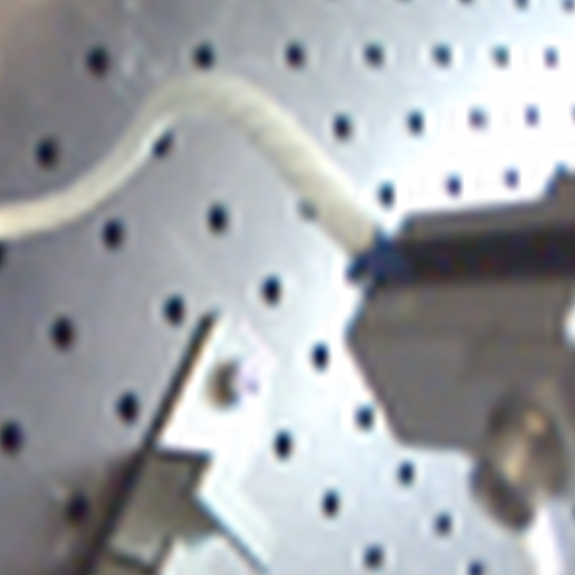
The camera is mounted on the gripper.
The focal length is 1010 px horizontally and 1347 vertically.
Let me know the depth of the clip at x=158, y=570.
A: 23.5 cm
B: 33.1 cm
A: 23.5 cm
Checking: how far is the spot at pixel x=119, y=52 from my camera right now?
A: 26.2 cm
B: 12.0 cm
A: 26.2 cm
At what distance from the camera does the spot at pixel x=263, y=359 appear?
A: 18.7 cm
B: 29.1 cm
B: 29.1 cm
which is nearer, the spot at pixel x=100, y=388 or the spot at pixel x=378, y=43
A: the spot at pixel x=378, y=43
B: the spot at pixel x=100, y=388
B: the spot at pixel x=100, y=388
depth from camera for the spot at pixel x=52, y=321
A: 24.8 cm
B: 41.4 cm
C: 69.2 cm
A: 24.8 cm
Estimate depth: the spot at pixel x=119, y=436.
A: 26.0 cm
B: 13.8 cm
A: 26.0 cm
